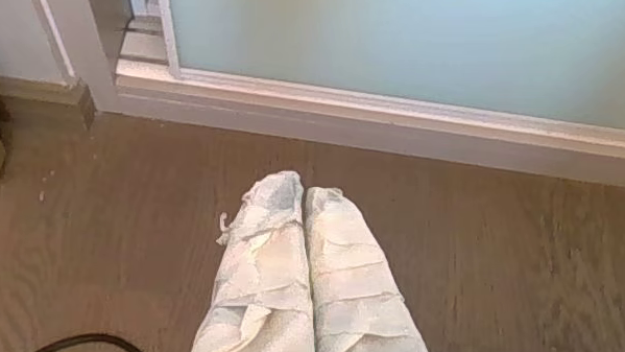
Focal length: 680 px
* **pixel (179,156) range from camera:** 833 mm
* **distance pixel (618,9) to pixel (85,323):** 610 mm
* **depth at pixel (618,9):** 642 mm
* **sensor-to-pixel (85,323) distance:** 720 mm
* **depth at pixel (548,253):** 814 mm
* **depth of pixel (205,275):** 753 mm
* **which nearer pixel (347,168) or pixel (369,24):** Pixel (369,24)
